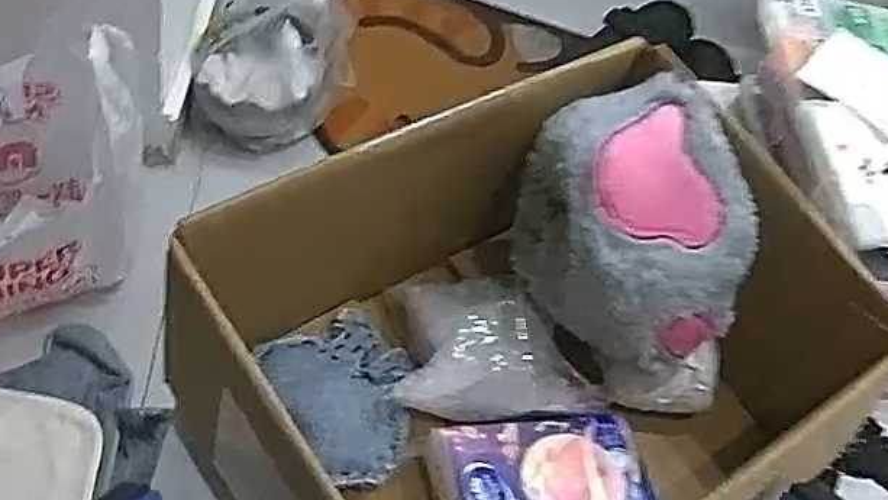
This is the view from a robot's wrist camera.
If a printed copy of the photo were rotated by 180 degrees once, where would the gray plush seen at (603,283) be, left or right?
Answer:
left
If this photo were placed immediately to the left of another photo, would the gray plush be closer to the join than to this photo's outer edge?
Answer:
yes
